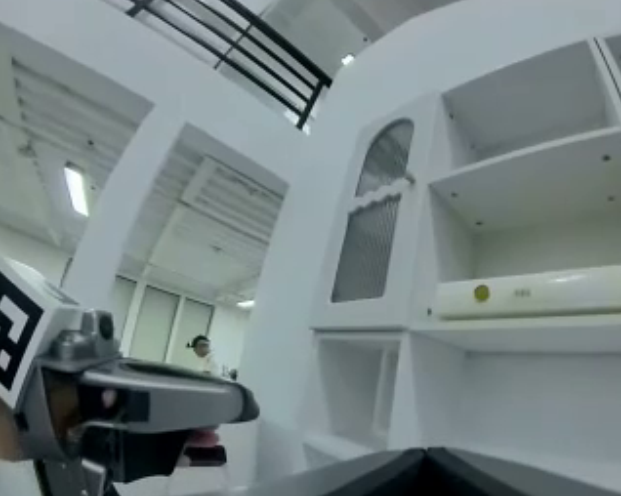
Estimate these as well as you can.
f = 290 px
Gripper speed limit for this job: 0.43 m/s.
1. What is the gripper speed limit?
The gripper speed limit is 0.43 m/s.
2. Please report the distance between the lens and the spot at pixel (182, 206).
Roughly 3.21 m.
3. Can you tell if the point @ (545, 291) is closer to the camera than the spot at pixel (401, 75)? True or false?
True.
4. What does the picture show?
It shows a tilted view of a white room with built-in shelves, an arched cabinet door, a handheld gripper device on the left, and a person in the background.
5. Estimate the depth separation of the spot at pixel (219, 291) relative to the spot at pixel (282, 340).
Roughly 4.03 m.
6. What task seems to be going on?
Someone seems to be using a handheld gripper device near some white shelves, but the exact task isn't clear.
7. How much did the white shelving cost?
I can't tell the shelving's price from the photo.
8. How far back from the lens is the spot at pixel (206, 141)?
Roughly 2.08 m.
